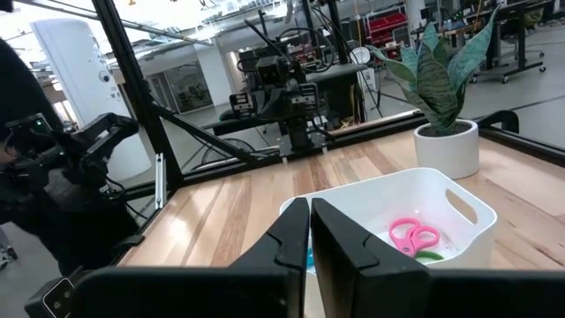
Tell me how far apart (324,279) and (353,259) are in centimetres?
2.6

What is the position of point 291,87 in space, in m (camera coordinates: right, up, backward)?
(0.019, 0.156, -0.604)

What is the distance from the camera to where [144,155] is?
4172 mm

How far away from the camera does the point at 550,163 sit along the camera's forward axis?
0.434 meters

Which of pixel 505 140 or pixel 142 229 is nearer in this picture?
pixel 505 140

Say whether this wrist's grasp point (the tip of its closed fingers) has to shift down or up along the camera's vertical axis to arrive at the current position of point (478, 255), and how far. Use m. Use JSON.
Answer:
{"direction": "down", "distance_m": 0.062}

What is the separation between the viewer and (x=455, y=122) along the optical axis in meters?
0.464

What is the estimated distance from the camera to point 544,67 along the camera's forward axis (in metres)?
4.166

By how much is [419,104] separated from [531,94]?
3946 millimetres

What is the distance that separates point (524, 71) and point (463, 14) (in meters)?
1.273

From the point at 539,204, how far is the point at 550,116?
3229mm

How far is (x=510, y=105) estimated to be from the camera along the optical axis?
314.9cm

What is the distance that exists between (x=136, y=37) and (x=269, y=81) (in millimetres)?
4765

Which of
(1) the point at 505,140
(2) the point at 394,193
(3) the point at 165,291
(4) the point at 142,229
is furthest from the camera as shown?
(4) the point at 142,229

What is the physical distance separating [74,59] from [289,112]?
4.158 meters

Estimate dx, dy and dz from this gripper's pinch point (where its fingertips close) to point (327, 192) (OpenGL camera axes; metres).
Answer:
(0.046, -0.021, -0.257)

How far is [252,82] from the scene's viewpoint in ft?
1.994

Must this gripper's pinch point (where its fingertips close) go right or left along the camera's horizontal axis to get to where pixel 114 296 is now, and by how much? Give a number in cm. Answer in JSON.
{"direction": "left", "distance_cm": 3.1}

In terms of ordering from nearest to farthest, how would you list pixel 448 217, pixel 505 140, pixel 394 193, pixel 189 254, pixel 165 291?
pixel 165 291
pixel 448 217
pixel 394 193
pixel 189 254
pixel 505 140

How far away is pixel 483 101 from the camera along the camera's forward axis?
3542mm

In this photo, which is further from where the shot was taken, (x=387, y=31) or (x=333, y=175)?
(x=387, y=31)

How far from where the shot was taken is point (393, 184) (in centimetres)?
36.0

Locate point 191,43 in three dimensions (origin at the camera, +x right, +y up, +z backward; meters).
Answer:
(-1.451, 1.859, -4.525)

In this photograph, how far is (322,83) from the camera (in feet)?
4.292

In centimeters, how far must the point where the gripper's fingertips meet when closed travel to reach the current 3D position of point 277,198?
46.8

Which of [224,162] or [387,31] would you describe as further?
[387,31]

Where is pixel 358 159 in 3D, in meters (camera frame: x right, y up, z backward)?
(0.173, 0.004, -0.651)
